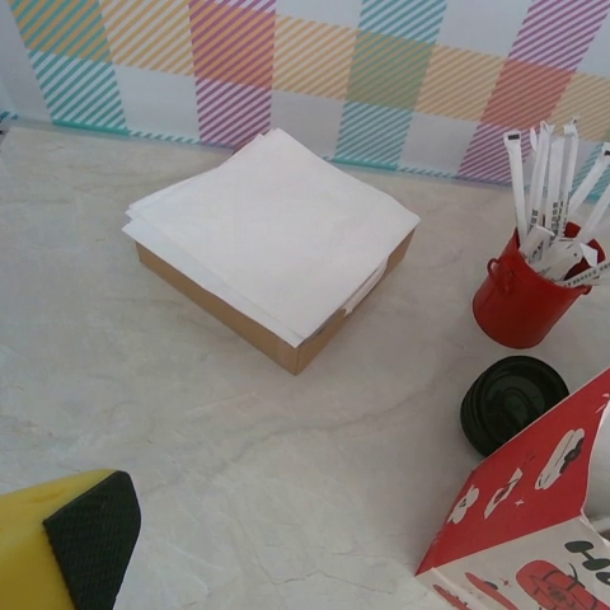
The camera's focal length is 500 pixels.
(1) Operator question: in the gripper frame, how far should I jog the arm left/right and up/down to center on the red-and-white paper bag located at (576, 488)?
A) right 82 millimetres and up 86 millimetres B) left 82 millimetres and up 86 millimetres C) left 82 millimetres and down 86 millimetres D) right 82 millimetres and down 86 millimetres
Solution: D
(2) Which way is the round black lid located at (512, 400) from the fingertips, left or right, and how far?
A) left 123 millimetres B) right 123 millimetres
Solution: B
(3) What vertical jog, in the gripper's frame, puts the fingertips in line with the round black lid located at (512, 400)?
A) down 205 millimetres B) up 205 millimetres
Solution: A
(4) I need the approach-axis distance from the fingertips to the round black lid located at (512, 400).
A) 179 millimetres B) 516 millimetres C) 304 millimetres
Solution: C
